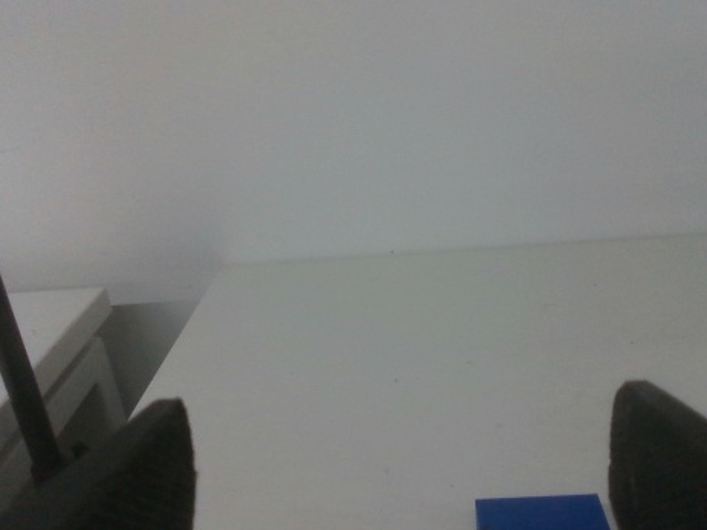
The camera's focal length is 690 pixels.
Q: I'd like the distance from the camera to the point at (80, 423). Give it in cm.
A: 61
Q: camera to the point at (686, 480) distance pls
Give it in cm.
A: 9
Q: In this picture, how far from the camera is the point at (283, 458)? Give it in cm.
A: 40
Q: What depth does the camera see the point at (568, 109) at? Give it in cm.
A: 57
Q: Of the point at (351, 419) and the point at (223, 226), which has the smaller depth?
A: point at (351, 419)
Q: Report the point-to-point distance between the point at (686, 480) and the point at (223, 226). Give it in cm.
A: 59
